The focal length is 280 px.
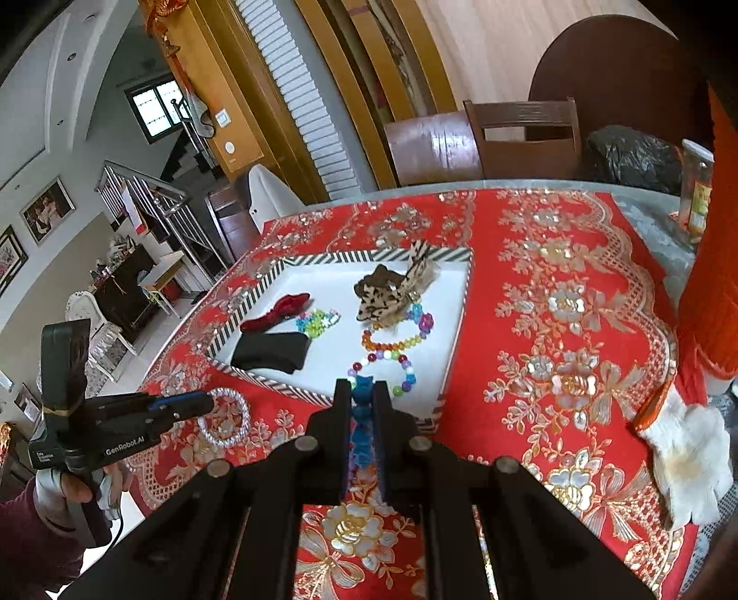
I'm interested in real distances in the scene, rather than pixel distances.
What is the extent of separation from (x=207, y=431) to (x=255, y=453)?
97 mm

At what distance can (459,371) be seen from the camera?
257 mm

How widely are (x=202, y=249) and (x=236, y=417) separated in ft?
8.202

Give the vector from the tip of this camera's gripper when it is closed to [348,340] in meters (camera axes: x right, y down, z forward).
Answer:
(-0.010, -0.007, 0.209)

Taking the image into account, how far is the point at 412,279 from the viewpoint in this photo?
13.57 inches

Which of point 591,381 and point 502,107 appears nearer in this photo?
point 591,381

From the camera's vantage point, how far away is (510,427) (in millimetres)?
199

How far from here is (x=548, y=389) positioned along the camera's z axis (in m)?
0.205

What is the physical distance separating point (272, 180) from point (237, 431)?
1017 millimetres

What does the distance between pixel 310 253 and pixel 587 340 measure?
0.498m

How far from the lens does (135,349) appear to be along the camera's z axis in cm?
248.9

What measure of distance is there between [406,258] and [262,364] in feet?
0.783

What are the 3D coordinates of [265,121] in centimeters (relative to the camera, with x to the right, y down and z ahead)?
(-42.0, -90.3, 103.4)

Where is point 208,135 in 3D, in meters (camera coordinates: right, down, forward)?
(-0.761, -0.929, 1.089)

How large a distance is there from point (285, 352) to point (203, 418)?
16.0cm

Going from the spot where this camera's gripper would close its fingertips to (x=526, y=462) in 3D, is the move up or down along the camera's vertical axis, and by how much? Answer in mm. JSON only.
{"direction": "down", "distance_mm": 79}

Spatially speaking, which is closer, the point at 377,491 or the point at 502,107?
the point at 377,491

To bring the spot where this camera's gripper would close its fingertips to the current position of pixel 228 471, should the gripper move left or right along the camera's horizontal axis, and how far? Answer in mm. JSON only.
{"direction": "left", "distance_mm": 37}

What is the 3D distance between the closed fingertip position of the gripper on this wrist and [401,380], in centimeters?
15.1

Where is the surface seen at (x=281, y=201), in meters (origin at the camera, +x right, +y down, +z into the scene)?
(-0.307, -0.468, 1.057)

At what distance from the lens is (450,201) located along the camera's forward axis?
511 millimetres

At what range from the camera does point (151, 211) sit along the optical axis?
2.217 m

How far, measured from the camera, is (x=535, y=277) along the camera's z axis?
30.1 cm

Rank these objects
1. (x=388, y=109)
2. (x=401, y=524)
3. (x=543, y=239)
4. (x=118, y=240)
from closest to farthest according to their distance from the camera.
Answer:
(x=401, y=524), (x=543, y=239), (x=388, y=109), (x=118, y=240)

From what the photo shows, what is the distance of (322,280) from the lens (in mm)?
455

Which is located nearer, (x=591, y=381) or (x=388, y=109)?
(x=591, y=381)

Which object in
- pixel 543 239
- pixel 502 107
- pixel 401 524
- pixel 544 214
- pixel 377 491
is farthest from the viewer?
pixel 502 107
